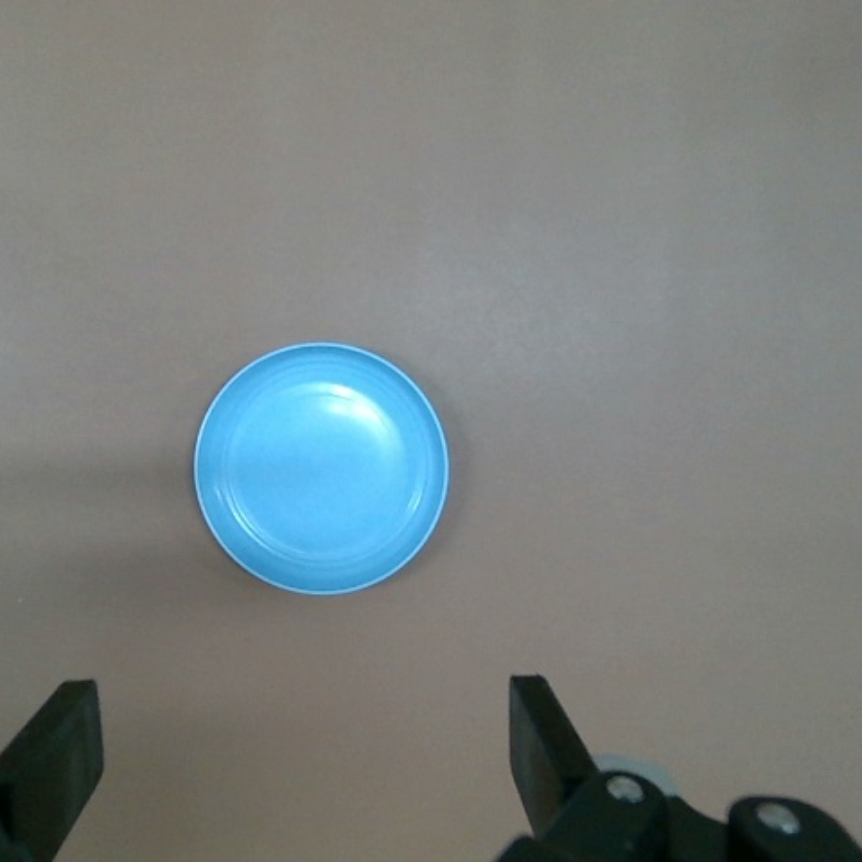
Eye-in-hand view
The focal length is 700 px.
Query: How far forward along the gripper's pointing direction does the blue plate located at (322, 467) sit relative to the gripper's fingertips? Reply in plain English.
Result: The approach depth from the fingertips to the blue plate located at (322, 467) is about 39 cm.
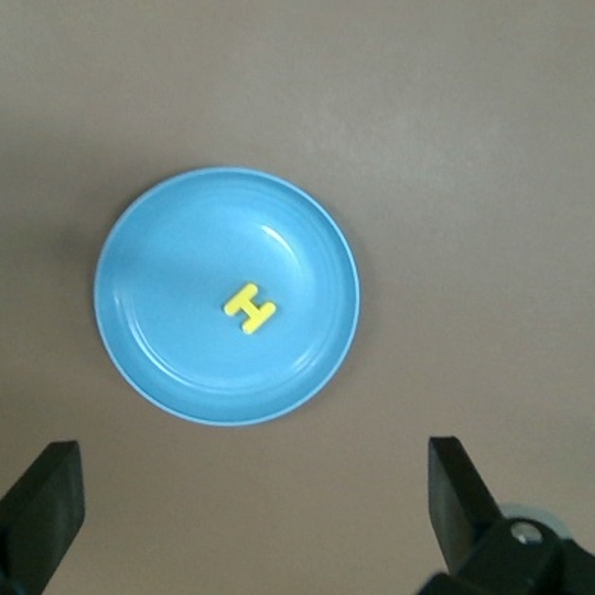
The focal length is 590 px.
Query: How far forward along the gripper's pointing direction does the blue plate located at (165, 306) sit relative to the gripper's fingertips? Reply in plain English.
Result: The approach depth from the fingertips to the blue plate located at (165, 306) is about 29 cm.
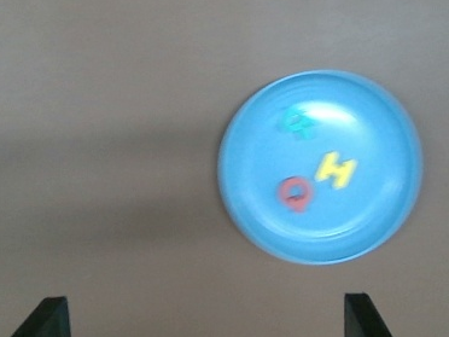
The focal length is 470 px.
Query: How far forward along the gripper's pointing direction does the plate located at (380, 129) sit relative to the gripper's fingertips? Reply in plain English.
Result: The approach depth from the fingertips to the plate located at (380, 129) is about 32 cm.
